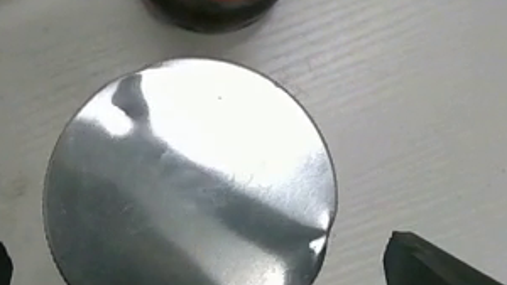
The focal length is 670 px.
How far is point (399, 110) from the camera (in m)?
0.29
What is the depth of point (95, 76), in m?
0.28
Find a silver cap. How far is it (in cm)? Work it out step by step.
Position in the image: (190, 201)
Opposite edges: (50, 168), (328, 238)
Size in the image = sqrt((328 - 50)**2 + (238 - 168)**2) = 287 px
Actual size ~ 5.7 cm
Depth = focal length * actual size / size in the image = 670 * 5.7 / 287 = 13.3 cm
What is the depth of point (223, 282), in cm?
12.9
